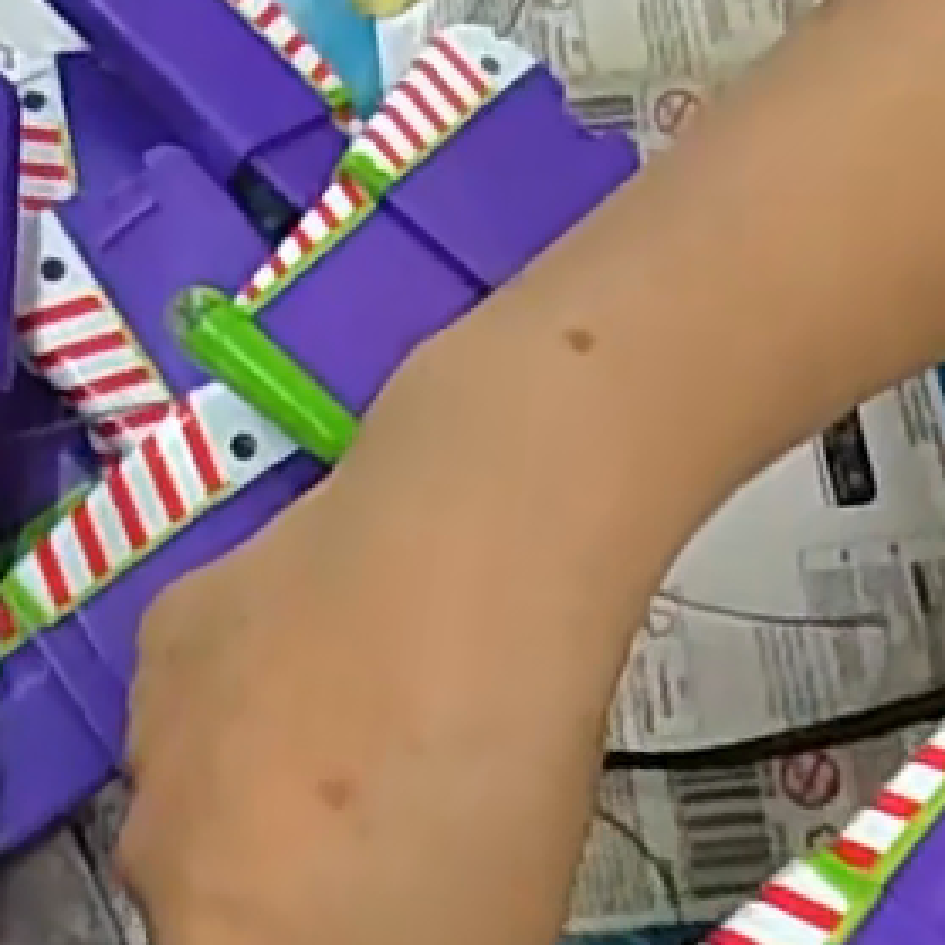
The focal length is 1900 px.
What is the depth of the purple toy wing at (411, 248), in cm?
37.7
